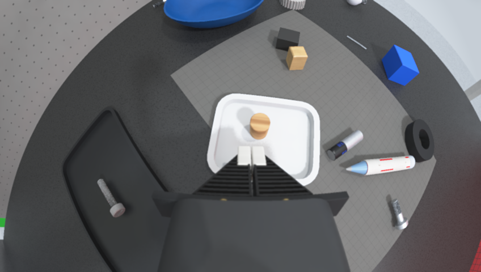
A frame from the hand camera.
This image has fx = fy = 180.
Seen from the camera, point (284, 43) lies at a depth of 22 cm.
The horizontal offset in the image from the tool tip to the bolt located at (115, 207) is 15 cm left.
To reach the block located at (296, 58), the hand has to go right.
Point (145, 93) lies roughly 18 cm from the fingertips.
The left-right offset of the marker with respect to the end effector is 16 cm right.
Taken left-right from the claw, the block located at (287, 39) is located 6 cm right.
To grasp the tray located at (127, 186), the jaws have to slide left.
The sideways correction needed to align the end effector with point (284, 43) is 5 cm right.
